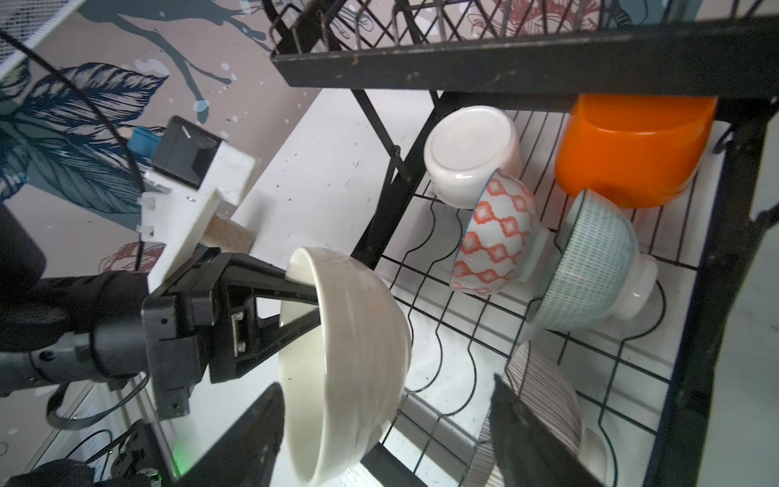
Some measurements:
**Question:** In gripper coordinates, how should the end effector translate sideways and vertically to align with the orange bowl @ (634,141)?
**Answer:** 193 millimetres to the right, 56 millimetres up.

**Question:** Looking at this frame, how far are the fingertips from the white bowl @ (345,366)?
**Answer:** 36 millimetres.

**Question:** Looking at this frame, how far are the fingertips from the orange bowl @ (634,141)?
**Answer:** 255 millimetres.

